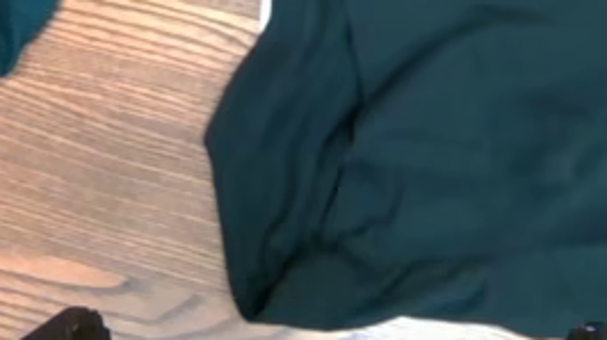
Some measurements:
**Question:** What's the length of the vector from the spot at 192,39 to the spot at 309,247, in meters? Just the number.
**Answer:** 0.138

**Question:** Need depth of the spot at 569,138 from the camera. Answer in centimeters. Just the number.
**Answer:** 42.7

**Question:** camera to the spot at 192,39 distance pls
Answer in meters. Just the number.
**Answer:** 0.432

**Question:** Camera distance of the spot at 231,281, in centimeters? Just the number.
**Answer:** 43.3

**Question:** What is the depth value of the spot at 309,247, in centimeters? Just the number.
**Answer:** 43.6

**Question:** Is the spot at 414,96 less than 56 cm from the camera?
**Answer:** yes

